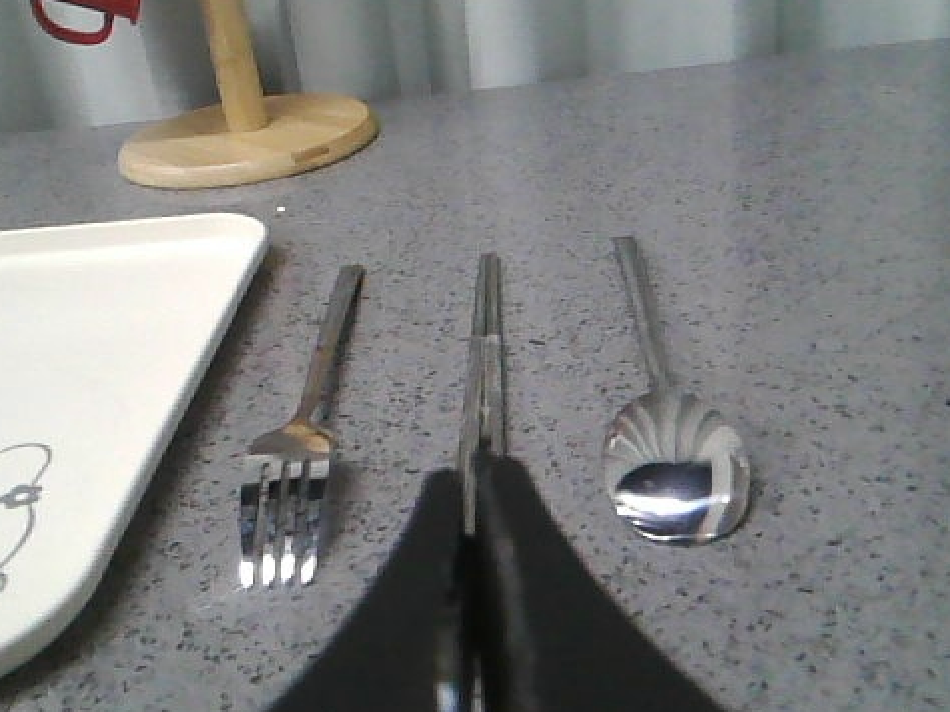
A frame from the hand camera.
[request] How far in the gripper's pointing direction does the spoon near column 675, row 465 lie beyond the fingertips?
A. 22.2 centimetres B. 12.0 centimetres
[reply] B
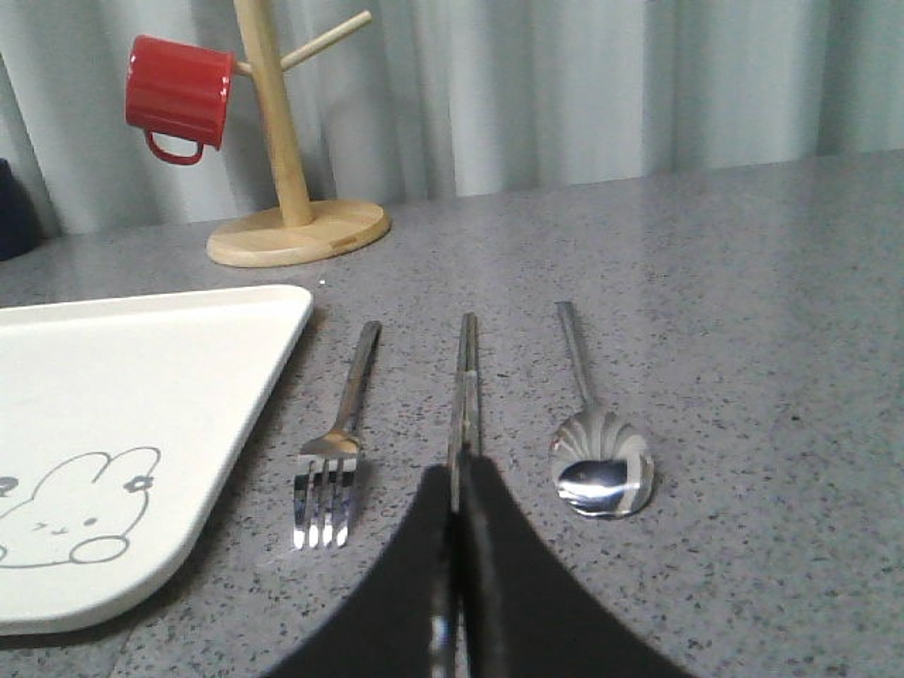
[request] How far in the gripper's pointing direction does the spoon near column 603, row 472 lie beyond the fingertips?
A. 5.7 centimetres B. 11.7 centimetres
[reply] B
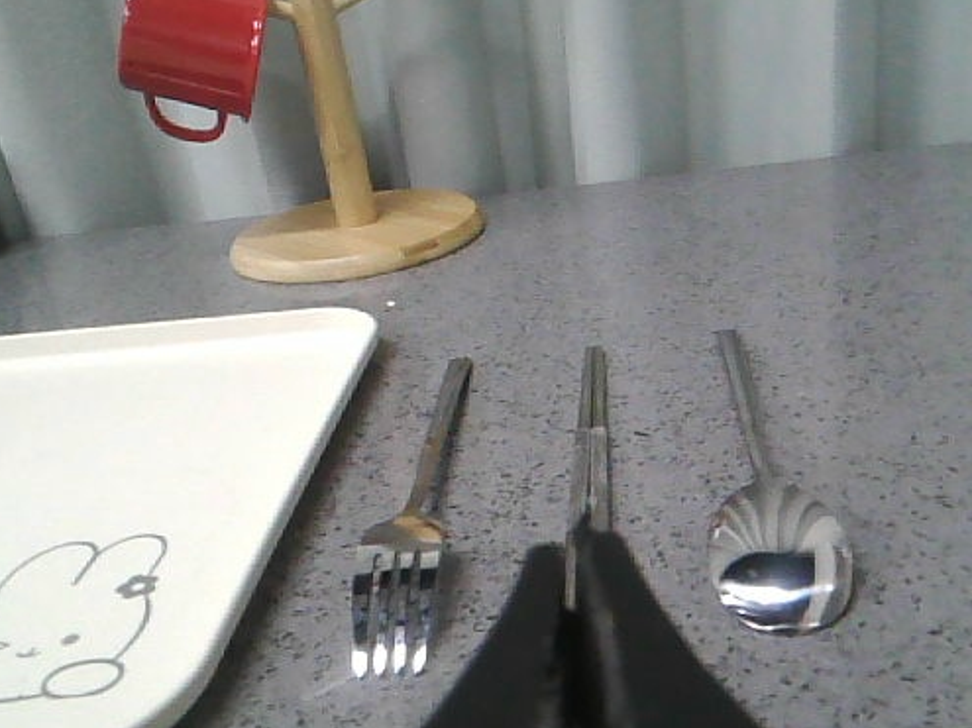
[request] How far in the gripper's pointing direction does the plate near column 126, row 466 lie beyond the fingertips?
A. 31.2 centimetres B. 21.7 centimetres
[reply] B
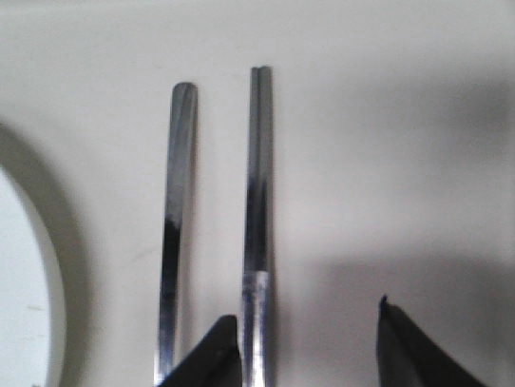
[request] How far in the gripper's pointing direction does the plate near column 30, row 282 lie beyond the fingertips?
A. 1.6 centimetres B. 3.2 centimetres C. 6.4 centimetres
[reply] C
